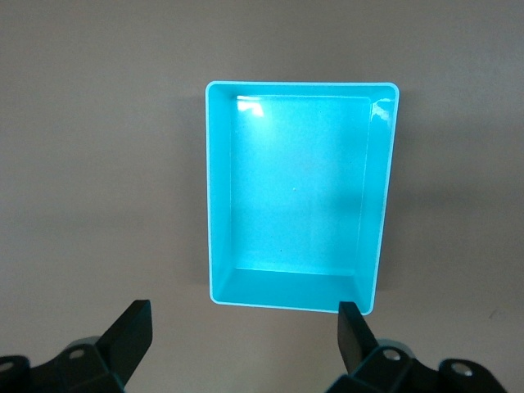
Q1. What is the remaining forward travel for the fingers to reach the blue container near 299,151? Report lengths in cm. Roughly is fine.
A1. 36

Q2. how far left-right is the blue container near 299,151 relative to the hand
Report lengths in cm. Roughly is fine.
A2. right by 7

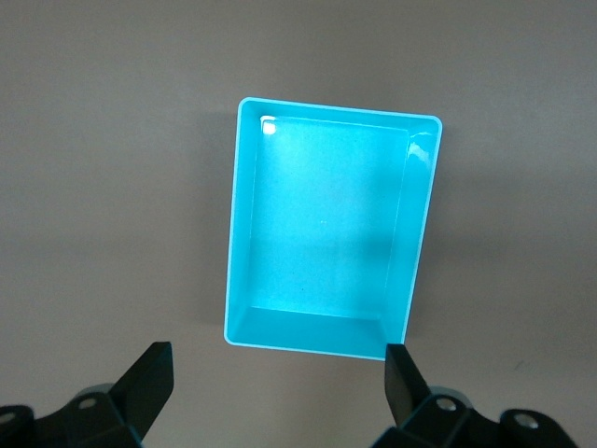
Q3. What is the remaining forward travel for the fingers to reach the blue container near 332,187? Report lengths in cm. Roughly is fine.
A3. 39

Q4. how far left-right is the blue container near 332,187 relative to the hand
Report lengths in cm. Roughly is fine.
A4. right by 6

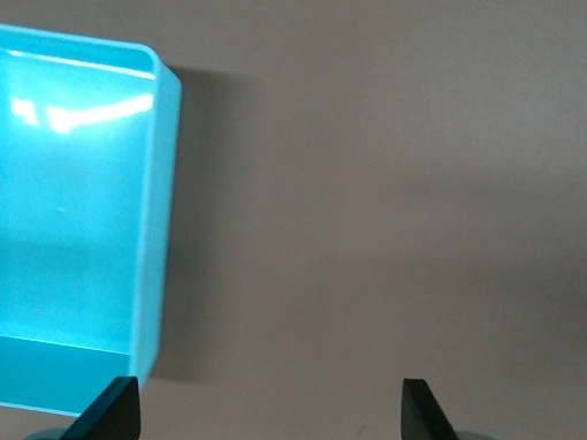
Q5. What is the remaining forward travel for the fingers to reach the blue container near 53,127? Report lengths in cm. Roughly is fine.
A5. 29

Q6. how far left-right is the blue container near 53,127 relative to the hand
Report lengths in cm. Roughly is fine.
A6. left by 23

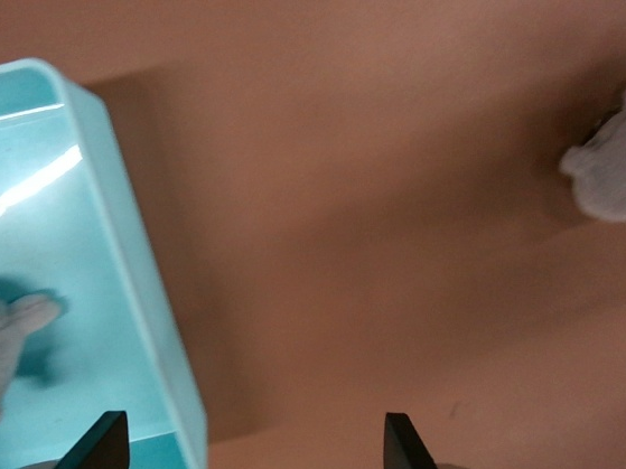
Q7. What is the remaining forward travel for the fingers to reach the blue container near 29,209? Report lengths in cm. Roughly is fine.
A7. 18

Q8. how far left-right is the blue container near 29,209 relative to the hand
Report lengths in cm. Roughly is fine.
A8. left by 19

